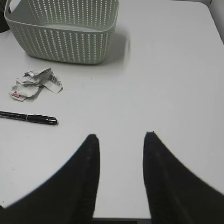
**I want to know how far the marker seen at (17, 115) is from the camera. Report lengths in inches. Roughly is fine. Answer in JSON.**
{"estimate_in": 15}

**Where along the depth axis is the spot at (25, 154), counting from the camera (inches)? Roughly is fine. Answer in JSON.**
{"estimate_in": 14}

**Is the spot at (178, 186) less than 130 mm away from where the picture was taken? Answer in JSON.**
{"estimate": true}

